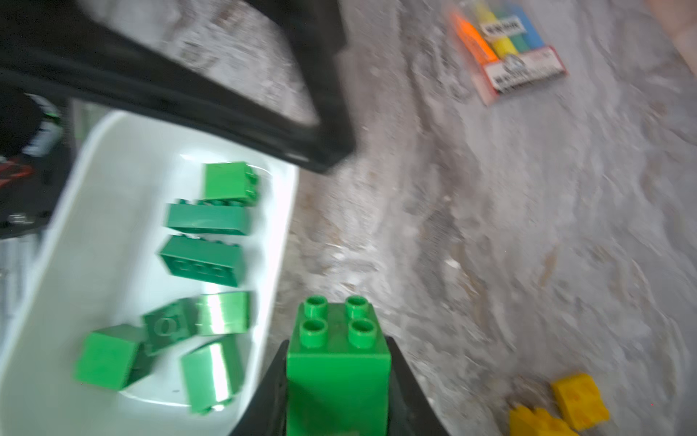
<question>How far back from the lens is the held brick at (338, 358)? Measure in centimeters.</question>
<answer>7.2 centimeters</answer>
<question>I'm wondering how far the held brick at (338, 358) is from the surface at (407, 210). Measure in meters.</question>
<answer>0.198 meters</answer>
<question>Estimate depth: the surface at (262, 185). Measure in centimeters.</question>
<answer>24.8 centimeters</answer>
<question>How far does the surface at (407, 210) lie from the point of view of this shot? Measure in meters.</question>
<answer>0.250 meters</answer>
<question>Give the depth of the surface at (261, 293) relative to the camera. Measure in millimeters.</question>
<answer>225 millimeters</answer>
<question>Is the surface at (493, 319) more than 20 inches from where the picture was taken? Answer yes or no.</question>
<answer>no</answer>
